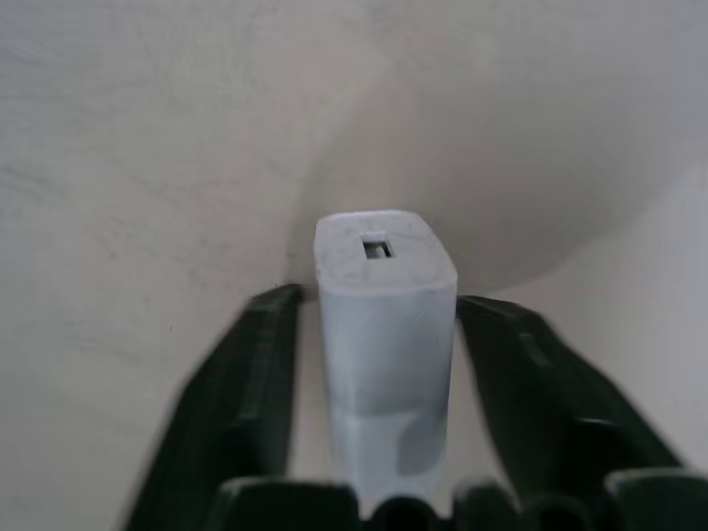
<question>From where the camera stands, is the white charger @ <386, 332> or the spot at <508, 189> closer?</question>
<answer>the white charger @ <386, 332></answer>
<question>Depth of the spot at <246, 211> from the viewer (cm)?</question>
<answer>about 9.9 cm</answer>
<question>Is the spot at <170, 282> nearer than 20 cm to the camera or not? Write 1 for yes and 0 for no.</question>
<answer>1</answer>
